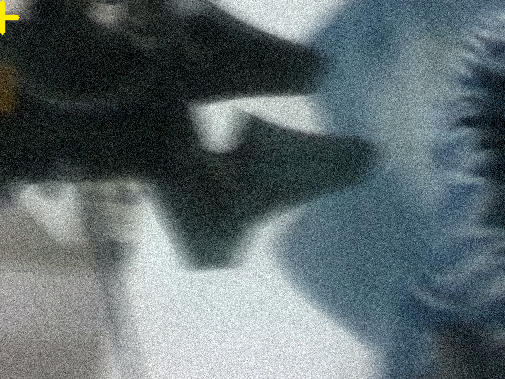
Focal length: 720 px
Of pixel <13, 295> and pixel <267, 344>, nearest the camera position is pixel <267, 344>.
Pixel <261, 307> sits 0.55m from the camera.
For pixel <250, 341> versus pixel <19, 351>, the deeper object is pixel <19, 351>.
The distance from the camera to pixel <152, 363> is 0.74m.
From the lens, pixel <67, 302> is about 2.95m away.
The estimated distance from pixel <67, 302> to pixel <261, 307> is 2.54m.
